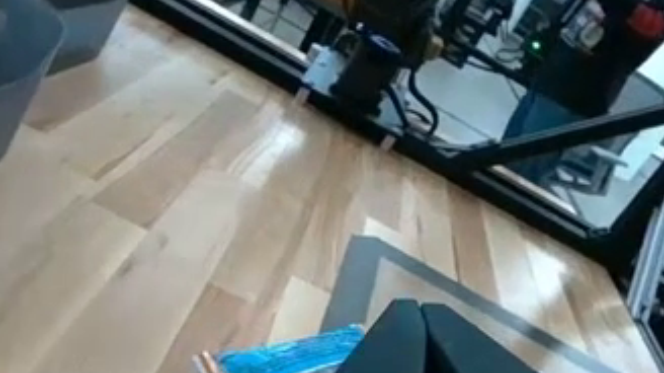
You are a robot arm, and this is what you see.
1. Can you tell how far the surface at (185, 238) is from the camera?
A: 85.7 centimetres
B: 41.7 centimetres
B
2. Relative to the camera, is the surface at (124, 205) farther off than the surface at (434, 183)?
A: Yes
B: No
B
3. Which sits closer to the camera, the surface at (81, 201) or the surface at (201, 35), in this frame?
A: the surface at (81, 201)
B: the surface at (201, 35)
A
